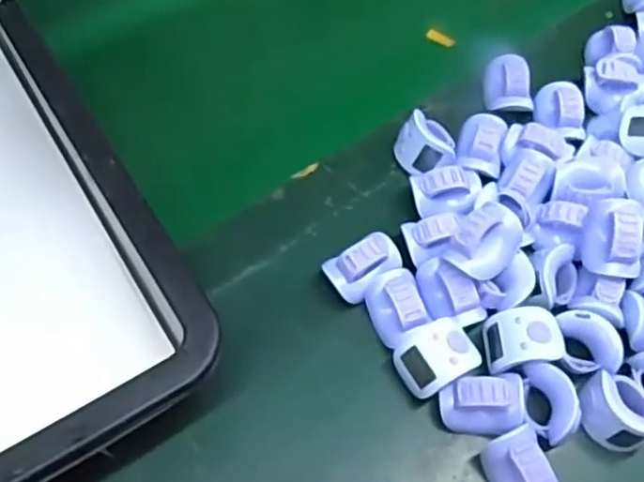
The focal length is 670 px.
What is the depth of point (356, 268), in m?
0.365
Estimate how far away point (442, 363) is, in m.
0.340
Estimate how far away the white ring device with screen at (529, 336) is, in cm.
35.5
